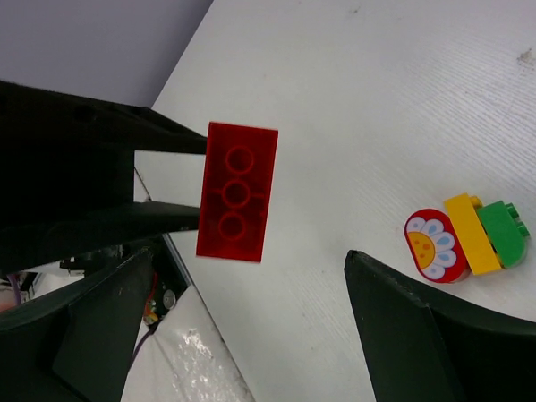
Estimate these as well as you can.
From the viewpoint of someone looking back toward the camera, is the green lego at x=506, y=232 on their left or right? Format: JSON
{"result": "left"}

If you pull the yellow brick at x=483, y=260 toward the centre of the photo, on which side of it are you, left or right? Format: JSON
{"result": "left"}

